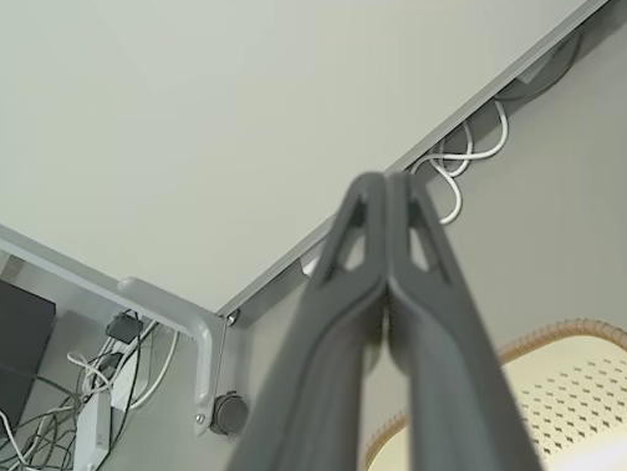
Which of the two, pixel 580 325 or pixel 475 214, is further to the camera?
pixel 475 214

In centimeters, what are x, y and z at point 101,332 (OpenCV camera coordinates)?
(-58.8, 26.2, 183.3)

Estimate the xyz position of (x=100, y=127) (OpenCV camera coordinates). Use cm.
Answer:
(-27.8, -14.4, 82.5)

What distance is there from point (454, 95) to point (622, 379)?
0.45 m

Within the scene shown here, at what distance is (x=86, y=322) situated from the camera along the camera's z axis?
6.562ft

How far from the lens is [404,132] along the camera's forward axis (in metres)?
0.83

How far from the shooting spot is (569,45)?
2.570 feet

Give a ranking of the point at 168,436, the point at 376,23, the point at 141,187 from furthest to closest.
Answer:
the point at 168,436 > the point at 141,187 > the point at 376,23

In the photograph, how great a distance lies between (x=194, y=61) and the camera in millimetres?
756

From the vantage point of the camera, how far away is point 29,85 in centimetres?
77.9

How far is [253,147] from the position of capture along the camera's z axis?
85.0 cm

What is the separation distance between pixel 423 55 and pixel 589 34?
247mm

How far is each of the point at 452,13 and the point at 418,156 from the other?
223 mm

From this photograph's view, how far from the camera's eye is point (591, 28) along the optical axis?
77.9 centimetres

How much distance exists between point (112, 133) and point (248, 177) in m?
0.19

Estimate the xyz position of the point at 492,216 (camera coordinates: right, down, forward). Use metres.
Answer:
(0.233, -0.025, 0.777)

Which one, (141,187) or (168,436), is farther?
(168,436)

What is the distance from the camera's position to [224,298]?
42.28 inches

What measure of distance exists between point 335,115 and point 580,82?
1.086ft

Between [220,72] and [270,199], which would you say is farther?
[270,199]

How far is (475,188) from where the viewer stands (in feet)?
2.70

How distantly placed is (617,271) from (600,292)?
0.03 m

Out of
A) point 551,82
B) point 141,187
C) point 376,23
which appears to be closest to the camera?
point 376,23
